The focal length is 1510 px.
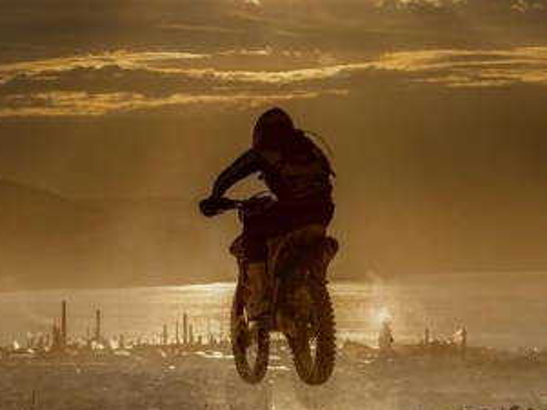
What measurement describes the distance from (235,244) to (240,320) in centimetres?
80

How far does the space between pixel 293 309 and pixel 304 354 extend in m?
0.48

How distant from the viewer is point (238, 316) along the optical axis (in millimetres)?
15795

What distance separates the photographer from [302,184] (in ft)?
46.9

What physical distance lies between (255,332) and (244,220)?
116 cm

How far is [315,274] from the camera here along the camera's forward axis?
14.6m

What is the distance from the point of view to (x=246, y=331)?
15537 mm

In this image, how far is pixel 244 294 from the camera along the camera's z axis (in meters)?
15.6

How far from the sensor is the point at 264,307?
15.0 meters

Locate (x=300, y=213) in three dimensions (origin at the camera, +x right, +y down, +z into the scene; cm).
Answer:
(26, 8, 1436)

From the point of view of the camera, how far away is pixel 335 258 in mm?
14950

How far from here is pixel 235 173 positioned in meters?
14.6

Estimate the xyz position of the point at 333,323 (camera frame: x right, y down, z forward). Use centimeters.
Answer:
(56, 111, 1408)

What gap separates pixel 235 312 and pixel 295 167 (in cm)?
232

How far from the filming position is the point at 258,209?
15052 millimetres

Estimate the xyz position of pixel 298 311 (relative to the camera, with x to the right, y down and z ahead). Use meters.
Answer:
(0.25, 1.03, 14.60)
